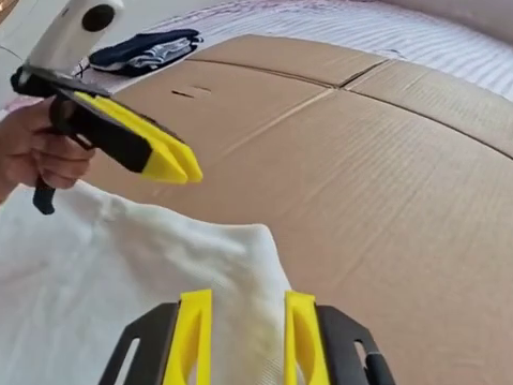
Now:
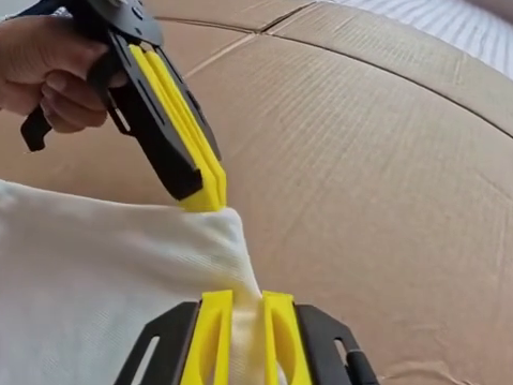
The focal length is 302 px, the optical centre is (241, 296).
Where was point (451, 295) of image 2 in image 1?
[495, 336]
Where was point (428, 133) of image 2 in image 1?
[487, 188]
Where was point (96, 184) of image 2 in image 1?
[189, 208]
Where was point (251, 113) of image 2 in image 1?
[328, 161]
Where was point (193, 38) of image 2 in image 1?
[278, 88]
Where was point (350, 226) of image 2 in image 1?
[409, 267]
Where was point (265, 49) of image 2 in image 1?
[342, 104]
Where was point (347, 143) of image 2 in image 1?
[412, 194]
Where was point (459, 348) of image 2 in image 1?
[499, 384]
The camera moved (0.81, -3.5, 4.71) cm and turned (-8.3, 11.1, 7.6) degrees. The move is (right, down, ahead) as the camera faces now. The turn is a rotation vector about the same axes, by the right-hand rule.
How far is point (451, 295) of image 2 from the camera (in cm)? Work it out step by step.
Match in image 1: (495, 336)
Lens distortion: too large to triangulate
Depth ≈ 30.3 cm
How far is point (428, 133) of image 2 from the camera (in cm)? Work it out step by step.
Match in image 1: (487, 188)
Lens distortion: too large to triangulate
Depth ≈ 41.4 cm
